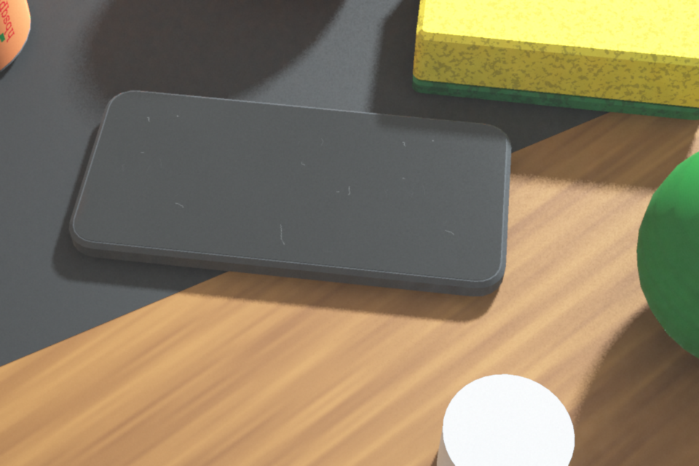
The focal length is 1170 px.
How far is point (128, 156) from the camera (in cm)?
40.4
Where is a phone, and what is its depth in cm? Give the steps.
Location: (297, 193)
Endpoints: (86, 170), (508, 213)
Size in pixels = √((508 - 86)² + (213 - 170)²) = 424 px
True size ≈ 14.3 cm
Depth = focal length · true size / size in pixels = 1170 · 14.3 / 424 = 39.5 cm
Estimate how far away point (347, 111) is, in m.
0.417
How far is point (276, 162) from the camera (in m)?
0.403
